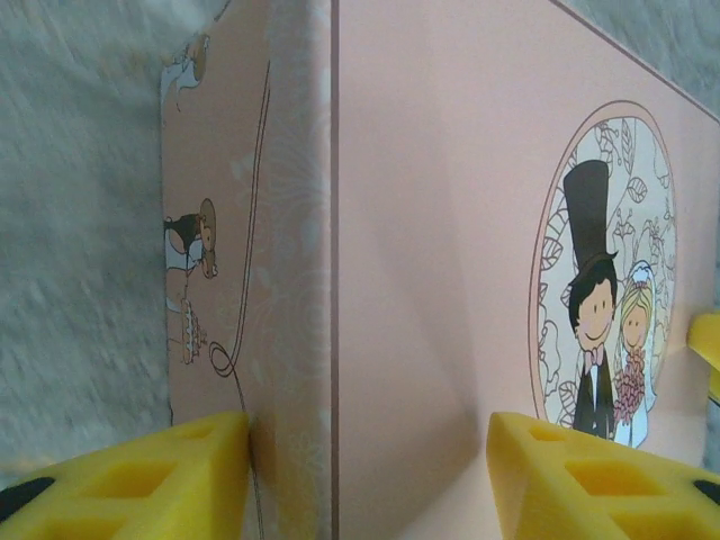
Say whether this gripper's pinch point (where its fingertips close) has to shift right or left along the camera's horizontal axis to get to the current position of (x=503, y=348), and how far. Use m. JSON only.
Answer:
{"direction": "right", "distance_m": 0.030}

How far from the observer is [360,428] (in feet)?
0.241

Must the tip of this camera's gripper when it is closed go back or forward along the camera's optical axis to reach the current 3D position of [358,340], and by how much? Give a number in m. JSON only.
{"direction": "back", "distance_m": 0.020}

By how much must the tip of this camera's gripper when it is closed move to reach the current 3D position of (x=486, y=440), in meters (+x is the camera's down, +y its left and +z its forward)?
(0.002, -0.025, 0.004)

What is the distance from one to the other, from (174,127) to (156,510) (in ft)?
0.305

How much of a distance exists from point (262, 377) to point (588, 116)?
0.355ft

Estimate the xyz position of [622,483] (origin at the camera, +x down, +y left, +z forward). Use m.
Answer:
(0.034, -0.041, 0.069)

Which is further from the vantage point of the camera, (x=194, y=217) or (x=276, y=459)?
(x=194, y=217)

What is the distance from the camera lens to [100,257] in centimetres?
12.1

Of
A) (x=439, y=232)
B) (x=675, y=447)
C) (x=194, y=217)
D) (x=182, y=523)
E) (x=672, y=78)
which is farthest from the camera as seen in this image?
(x=672, y=78)

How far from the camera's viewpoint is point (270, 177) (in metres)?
0.076

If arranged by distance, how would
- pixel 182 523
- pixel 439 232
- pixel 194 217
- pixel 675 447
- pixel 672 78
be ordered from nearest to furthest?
pixel 182 523 → pixel 439 232 → pixel 194 217 → pixel 675 447 → pixel 672 78

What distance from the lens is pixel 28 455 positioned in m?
0.113

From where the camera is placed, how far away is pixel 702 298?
20.7 centimetres

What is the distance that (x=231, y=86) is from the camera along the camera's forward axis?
3.41 inches

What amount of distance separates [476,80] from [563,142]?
0.036m

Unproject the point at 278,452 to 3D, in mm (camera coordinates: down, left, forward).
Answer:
(32, 15, 77)

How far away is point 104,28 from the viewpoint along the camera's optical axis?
0.118 m

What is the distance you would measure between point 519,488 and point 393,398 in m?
0.026

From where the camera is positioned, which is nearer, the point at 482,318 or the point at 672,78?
the point at 482,318

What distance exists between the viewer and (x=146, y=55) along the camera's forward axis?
0.411ft

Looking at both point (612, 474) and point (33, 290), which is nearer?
point (612, 474)

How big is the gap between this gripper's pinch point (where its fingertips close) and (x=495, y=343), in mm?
34

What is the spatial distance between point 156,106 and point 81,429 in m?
0.094

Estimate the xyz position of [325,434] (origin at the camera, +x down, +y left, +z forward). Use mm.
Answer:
(26, 6, 70)

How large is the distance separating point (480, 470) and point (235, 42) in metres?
0.103

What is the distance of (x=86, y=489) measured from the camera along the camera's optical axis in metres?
0.062
